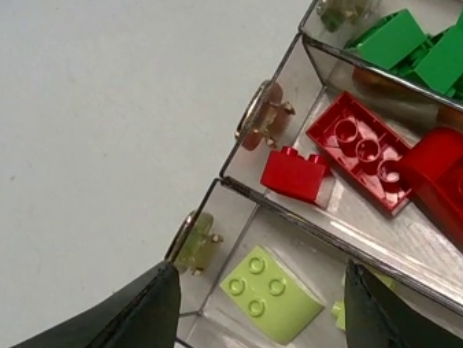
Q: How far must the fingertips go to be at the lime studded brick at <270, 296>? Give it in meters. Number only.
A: 0.144
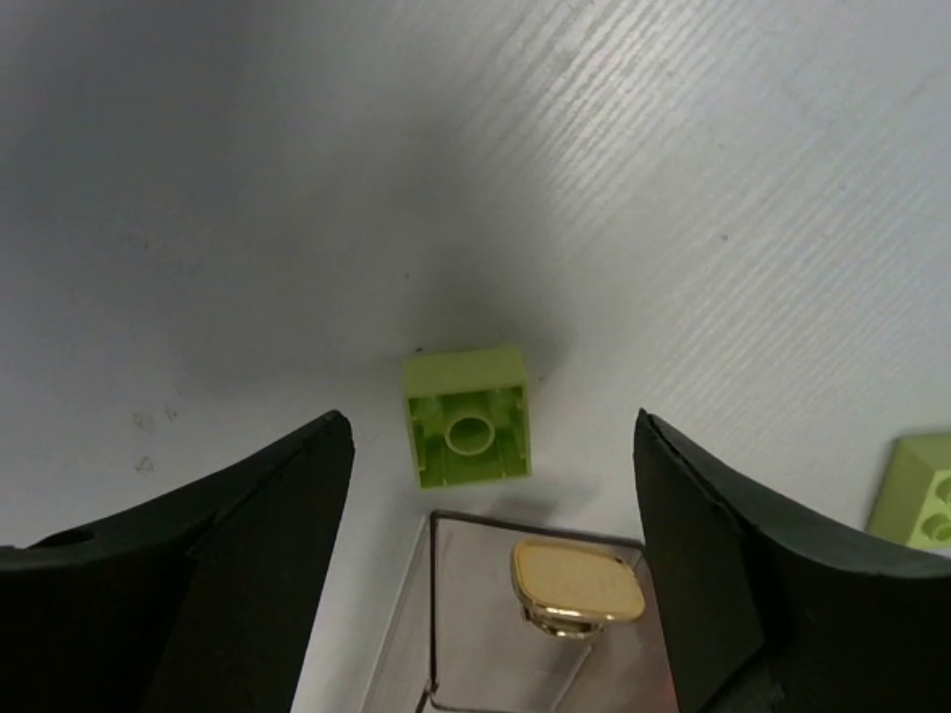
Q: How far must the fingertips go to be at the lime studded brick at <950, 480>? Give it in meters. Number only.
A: 0.159
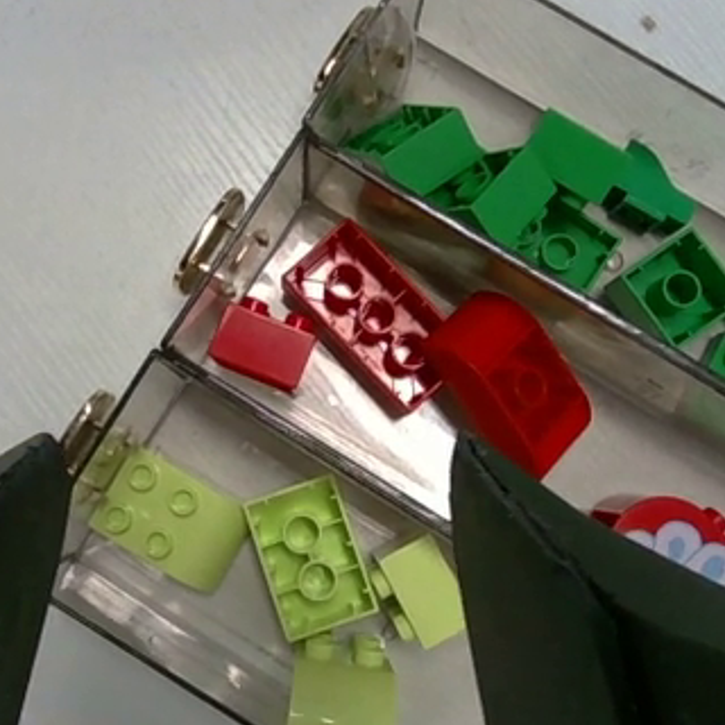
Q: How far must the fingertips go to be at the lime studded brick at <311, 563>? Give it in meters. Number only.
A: 0.150
